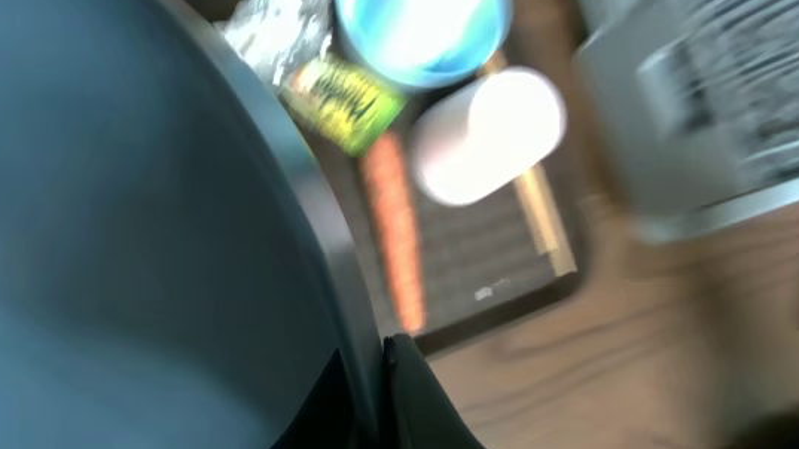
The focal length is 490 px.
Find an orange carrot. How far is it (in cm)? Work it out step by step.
Position in the image: (383, 162)
Edge pixels: (378, 139), (416, 330)
Span in pixels = √((416 - 378)² + (330 - 139)²) = 195 px
True span ≈ 12.6 cm
Depth = focal length · true span / span in pixels = 490 · 12.6 / 195 = 31.7 cm
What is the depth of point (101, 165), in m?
0.121
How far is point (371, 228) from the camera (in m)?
0.328
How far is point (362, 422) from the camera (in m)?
0.064
